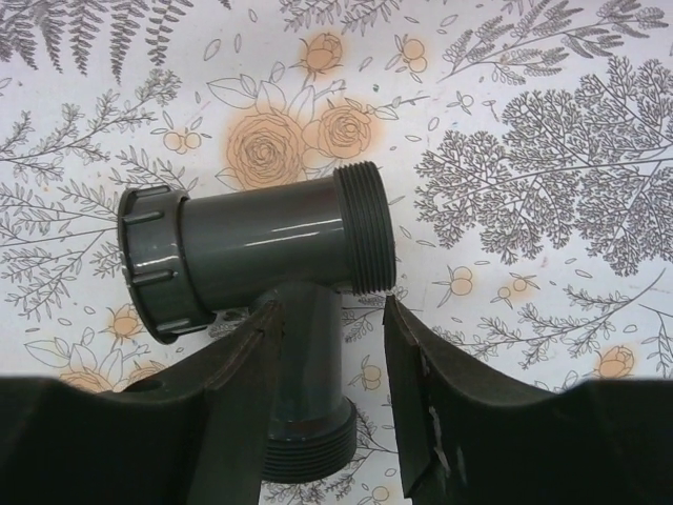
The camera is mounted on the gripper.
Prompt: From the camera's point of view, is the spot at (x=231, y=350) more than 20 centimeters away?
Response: no

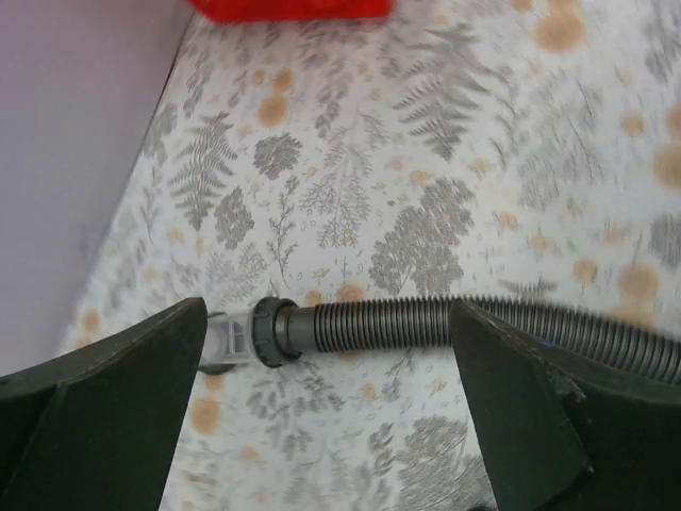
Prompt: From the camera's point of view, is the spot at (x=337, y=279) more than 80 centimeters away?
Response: no

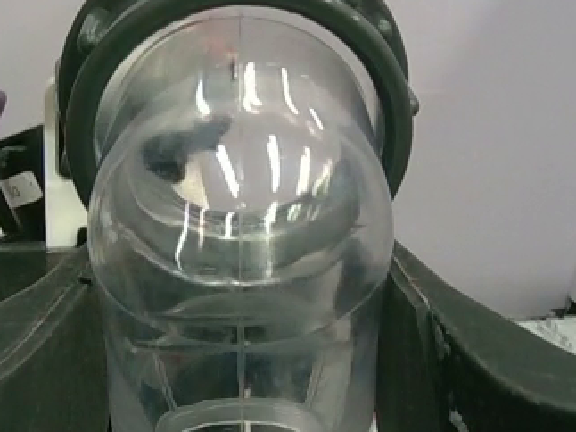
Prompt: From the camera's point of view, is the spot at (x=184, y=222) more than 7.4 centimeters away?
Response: yes

